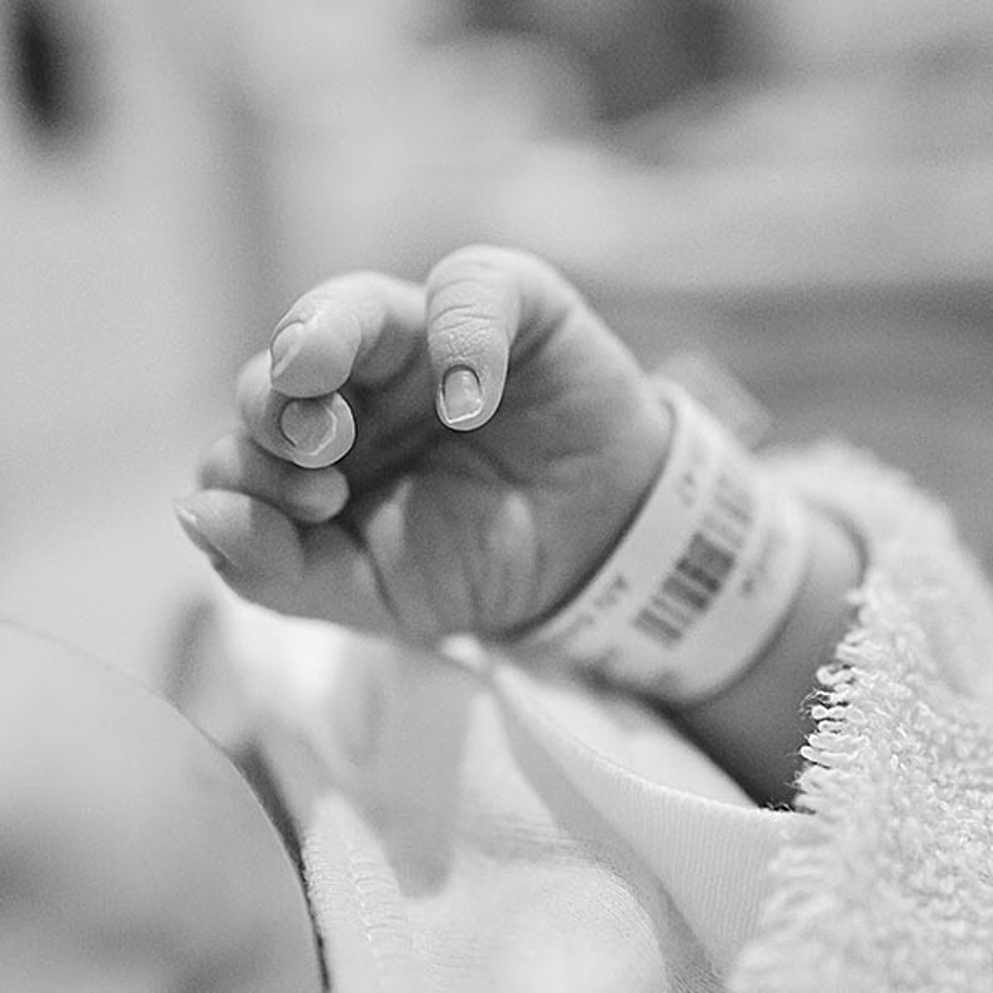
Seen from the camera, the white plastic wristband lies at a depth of 24.4 cm.
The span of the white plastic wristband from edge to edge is 2.0 cm.
